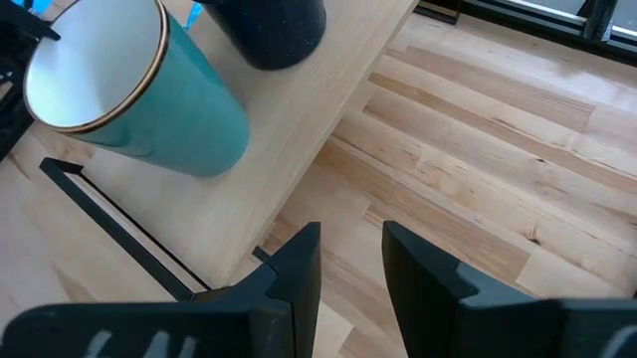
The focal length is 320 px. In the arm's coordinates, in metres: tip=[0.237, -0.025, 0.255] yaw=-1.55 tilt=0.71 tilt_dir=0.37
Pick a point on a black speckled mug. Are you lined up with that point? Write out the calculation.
Black speckled mug: at (273, 28)
Spot straight below the gripper: (403, 265)
Error right in the image ≈ -0.071 m
Error up in the image ≈ 0.164 m
Image right, in the arm's axes = (cos(yaw), sin(yaw)) = (cos(-1.55), sin(-1.55)) = (0.021, -1.000)
Image up, in the arm's axes = (-sin(yaw), cos(yaw)) = (1.000, 0.021)
Move = error right * image right + error up * image up = -0.071 * (0.021, -1.000) + 0.164 * (1.000, 0.021) = (0.163, 0.074) m
Goal = tip + move = (0.237, -0.025) + (0.163, 0.074) = (0.400, 0.049) m
Distance to move = sqrt(0.163^2 + 0.074^2) = 0.179 m
Lined up (within 0.02 m)? 0.179 >= 0.02, so no
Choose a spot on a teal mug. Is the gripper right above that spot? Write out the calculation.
Teal mug: at (126, 90)
Spot straight below the gripper: (403, 265)
Error right in the image ≈ -0.119 m
Error up in the image ≈ 0.078 m
Image right, in the arm's axes = (cos(yaw), sin(yaw)) = (cos(-1.55), sin(-1.55)) = (0.021, -1.000)
Image up, in the arm's axes = (-sin(yaw), cos(yaw)) = (1.000, 0.021)
Move = error right * image right + error up * image up = -0.119 * (0.021, -1.000) + 0.078 * (1.000, 0.021) = (0.076, 0.121) m
Goal = tip + move = (0.237, -0.025) + (0.076, 0.121) = (0.313, 0.096) m
Distance to move = sqrt(0.076^2 + 0.121^2) = 0.143 m
Lined up (within 0.02 m)? 0.143 >= 0.02, so no
